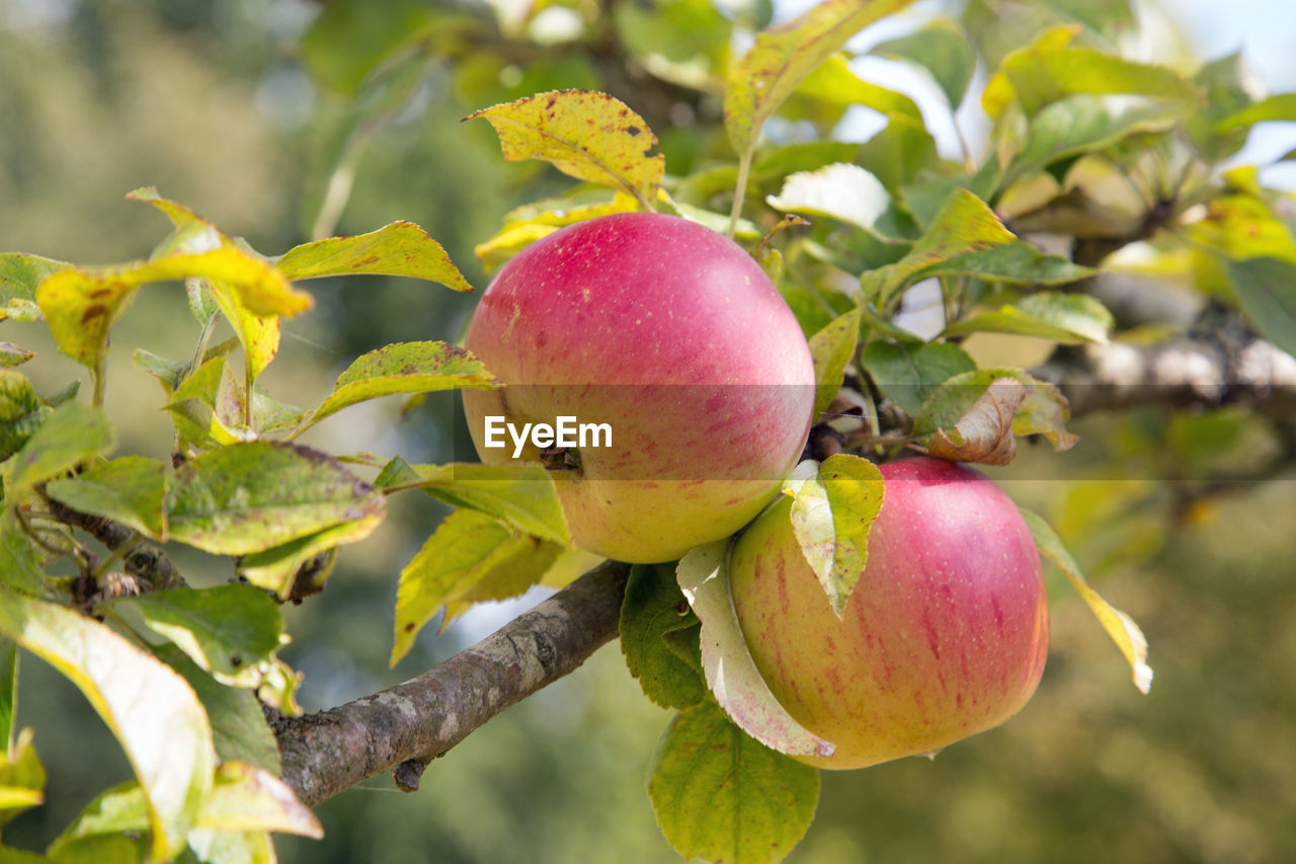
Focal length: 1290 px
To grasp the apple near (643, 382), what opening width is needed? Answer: 8.1 cm
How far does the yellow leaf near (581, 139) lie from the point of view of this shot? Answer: 33.2 cm
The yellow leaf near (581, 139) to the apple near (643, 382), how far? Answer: 7.9 cm
